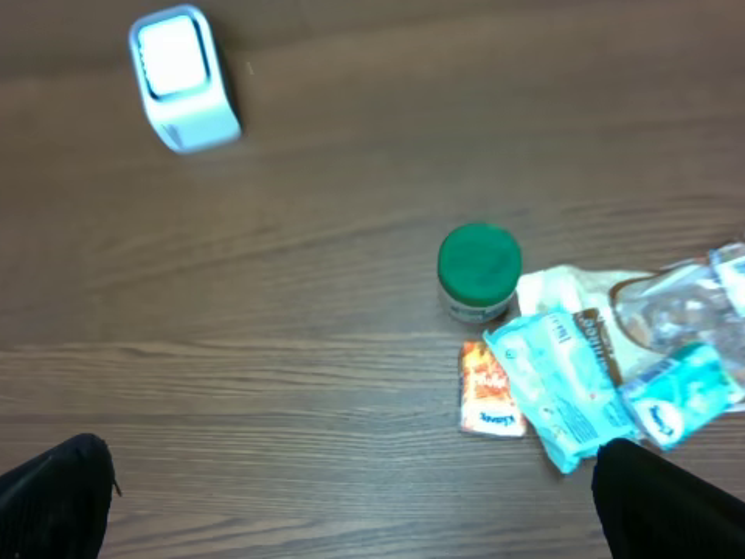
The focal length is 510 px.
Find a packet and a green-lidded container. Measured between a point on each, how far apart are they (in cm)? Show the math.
Packet: pixel (564, 390), depth: about 39.6 cm
Green-lidded container: pixel (480, 263), depth: about 39.2 cm
Offset in the image plane: about 12.1 cm
Depth offset = 39.6 - 39.2 = 0.4 cm
Straight-line distance = sqrt(offset in the image plane^2 + depth offset^2) = sqrt(12.1^2 + 0.4^2) = 12.1 cm
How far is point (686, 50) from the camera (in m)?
0.506
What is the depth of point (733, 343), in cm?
39.6
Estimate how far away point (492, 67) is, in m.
0.541
